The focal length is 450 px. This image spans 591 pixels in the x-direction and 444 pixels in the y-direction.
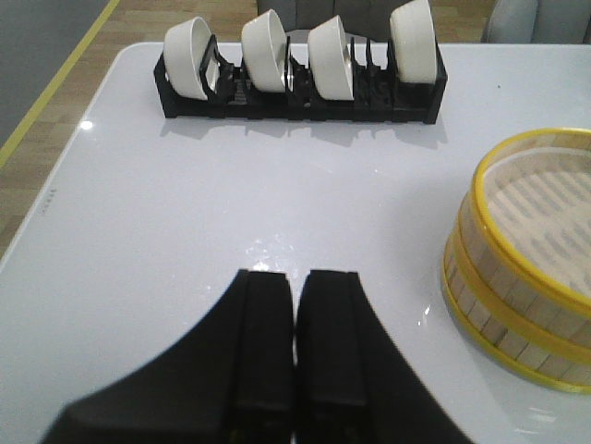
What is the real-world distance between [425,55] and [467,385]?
0.41 meters

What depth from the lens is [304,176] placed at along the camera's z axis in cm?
59.9

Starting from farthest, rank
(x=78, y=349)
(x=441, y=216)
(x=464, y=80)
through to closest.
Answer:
(x=464, y=80) > (x=441, y=216) > (x=78, y=349)

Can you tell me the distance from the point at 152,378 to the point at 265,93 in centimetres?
62.9

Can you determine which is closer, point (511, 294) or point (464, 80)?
point (511, 294)

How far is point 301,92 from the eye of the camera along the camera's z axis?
0.68m

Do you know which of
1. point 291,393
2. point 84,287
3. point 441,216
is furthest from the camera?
point 441,216

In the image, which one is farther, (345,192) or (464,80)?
(464,80)

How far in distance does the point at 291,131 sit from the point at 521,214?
340mm

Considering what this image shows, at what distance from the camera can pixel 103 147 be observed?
637 mm

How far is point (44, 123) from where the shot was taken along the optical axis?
6.552 ft

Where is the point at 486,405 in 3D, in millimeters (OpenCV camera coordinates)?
(167, 179, 402)

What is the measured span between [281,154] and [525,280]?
1.193 feet

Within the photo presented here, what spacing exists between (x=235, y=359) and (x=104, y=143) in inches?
24.71

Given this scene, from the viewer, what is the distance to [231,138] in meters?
0.65

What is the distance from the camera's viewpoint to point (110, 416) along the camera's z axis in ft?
0.21

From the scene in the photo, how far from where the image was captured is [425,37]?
58.7cm

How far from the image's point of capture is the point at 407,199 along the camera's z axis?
56.9 cm

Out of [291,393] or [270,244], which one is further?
[270,244]

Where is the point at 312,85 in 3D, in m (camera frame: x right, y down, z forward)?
(0.024, -0.169, 0.663)

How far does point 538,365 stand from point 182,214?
405 millimetres

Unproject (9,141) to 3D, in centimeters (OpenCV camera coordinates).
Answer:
(-117.5, -24.3, 187.2)

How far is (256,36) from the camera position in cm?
61.9
